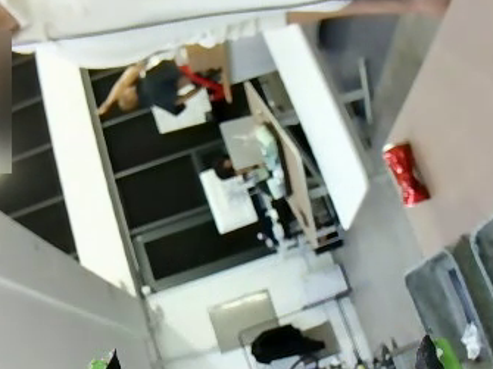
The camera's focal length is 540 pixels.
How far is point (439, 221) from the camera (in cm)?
99.7
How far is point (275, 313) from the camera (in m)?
5.595
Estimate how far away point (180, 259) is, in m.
5.613
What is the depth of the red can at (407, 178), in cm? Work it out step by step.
True span ≈ 12.0 cm
Edge pixels: (394, 144), (417, 203)
Span in the image = √((417 − 394)² + (203 − 144)²) = 63 px
Distance from the camera = focal length × true span ÷ span in the image = 540 × 12.0 ÷ 63 = 102.9 cm
